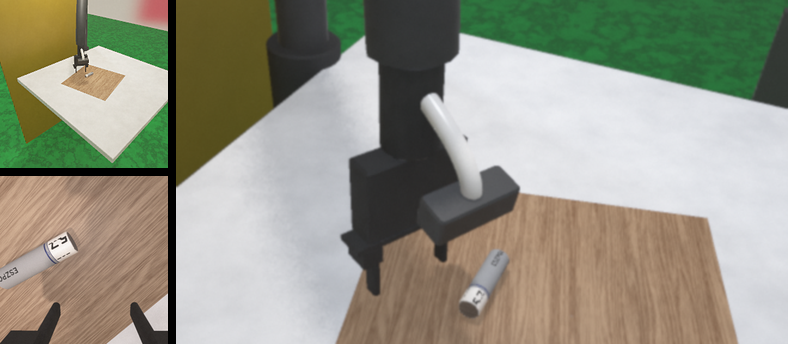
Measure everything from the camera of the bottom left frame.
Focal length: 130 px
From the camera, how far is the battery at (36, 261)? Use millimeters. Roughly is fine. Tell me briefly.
About 99 mm.
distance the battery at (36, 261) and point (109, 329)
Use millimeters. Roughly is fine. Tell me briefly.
Around 93 mm.
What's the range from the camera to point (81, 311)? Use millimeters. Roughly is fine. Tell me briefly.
124 mm or so.
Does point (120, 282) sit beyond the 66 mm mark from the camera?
yes
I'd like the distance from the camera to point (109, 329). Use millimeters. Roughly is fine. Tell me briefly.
Close to 126 mm.
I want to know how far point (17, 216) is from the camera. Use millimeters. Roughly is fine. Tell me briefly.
Approximately 112 mm.
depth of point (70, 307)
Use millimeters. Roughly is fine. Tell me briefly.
Point (70, 307) sits about 124 mm away.
